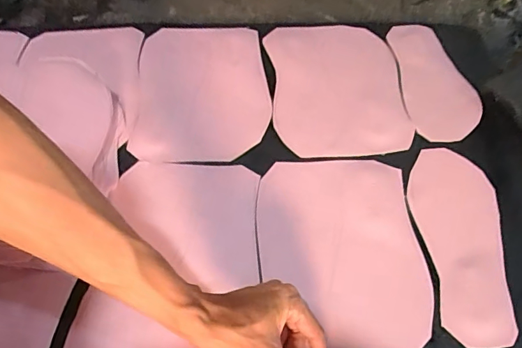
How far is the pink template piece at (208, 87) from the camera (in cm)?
64.6
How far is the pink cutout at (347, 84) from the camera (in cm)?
64.9
